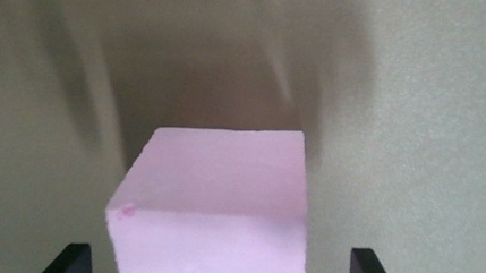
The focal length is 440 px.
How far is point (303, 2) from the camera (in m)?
0.16
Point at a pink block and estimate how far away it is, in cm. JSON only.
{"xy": [206, 212], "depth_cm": 13.3}
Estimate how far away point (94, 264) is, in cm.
22.1
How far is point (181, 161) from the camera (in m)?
0.16
